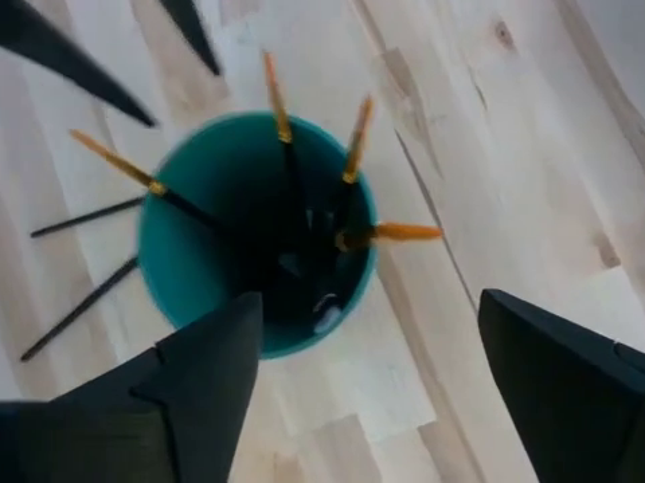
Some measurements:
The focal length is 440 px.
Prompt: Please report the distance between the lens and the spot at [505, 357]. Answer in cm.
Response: Roughly 9.2 cm.

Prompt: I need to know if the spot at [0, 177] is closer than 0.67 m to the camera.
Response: Yes.

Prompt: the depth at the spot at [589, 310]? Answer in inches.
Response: Roughly 9.6 in.

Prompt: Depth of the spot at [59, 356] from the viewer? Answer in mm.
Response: Roughly 295 mm.

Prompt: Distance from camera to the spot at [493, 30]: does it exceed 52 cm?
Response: No.

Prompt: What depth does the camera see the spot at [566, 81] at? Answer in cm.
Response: Roughly 25.4 cm.

